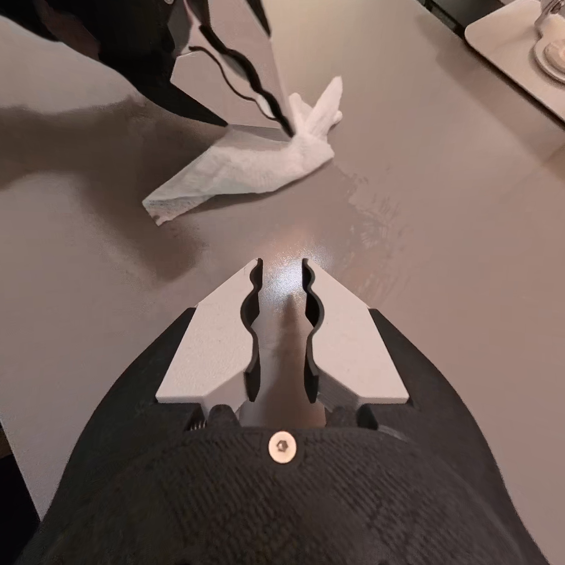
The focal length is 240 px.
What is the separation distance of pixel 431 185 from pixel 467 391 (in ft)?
0.62

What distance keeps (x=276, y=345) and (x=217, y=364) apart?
11.2 cm

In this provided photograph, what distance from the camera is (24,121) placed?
0.706 feet

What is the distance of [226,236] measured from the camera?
0.661 feet

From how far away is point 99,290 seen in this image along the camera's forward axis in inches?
7.09

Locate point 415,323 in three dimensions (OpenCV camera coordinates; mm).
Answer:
(109, 34, 194)

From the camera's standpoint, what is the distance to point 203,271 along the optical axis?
191 mm

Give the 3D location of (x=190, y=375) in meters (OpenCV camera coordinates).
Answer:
(-0.027, 0.027, 0.068)

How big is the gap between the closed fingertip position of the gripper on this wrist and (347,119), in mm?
197

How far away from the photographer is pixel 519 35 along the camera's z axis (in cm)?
30.9

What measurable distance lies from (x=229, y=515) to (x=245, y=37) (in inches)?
8.63

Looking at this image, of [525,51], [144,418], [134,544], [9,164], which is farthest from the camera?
[525,51]

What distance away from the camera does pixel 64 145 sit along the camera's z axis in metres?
0.21

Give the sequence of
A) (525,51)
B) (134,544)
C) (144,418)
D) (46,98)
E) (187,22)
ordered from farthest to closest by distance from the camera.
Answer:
(525,51) → (46,98) → (187,22) → (144,418) → (134,544)

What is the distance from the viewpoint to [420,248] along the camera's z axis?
0.21 meters

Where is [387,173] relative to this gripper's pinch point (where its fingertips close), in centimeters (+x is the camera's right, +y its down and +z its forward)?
(10.4, -9.3, 8.2)

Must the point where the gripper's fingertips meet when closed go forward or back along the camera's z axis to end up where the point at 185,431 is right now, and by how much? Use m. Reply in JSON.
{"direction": "back", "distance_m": 0.097}

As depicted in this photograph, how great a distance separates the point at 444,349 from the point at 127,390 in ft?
0.70

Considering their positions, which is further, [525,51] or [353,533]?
[525,51]

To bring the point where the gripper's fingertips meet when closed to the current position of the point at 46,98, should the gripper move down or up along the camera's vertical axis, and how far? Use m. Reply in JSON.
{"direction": "up", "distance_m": 0.160}

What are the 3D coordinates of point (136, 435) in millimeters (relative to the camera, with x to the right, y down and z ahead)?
(-34, 35, 55)

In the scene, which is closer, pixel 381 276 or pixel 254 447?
pixel 254 447

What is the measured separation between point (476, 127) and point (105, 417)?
0.39 meters

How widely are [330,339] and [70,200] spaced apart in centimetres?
24.3

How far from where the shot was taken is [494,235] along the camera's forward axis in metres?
0.22

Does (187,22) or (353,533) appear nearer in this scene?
(353,533)

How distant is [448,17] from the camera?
12.54 inches
